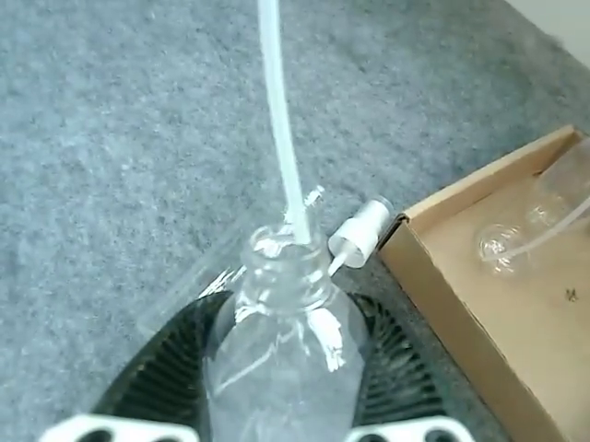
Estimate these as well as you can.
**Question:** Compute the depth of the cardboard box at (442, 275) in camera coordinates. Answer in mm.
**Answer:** 192 mm.

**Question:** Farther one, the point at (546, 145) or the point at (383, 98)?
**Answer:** The point at (383, 98).

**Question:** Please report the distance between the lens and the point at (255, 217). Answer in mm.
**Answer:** 235 mm.

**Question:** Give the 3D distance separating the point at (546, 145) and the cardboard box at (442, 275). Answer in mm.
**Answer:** 123 mm.

